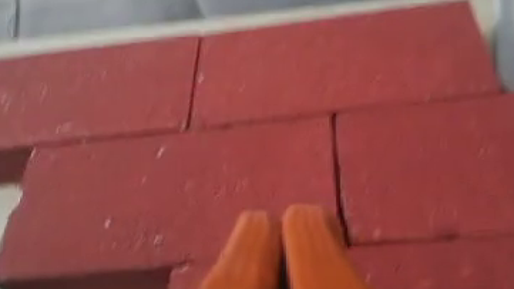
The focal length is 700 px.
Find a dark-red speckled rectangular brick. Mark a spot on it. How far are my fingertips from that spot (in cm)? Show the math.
Where the fingertips would meet: at (284, 261), depth ≈ 12.0 cm
Dark-red speckled rectangular brick: at (419, 54), depth ≈ 56.4 cm
Forward = object depth − fingertip depth = 56.4 − 12.0 = 44.4 cm
Right of the fingertips ≈ 10.6 cm
Down from the fingertips ≈ -4.9 cm
Total distance = √(forward² + right² + down²) = √(44.4² + 10.6² + (-4.9)²) = 45.9 cm
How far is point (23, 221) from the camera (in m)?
0.507
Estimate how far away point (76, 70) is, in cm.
62.9
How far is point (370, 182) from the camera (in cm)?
47.8
